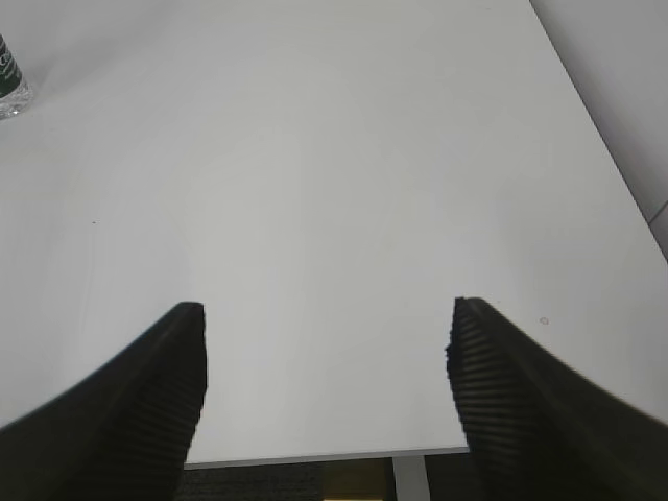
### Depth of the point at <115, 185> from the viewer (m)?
0.445 meters.

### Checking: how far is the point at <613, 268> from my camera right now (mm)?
414 millimeters.

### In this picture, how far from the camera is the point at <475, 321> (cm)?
10.3 centimeters.

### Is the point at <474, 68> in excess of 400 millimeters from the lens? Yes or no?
Yes.

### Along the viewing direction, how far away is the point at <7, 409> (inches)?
13.1 inches.

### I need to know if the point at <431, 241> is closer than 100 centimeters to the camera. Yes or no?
Yes.

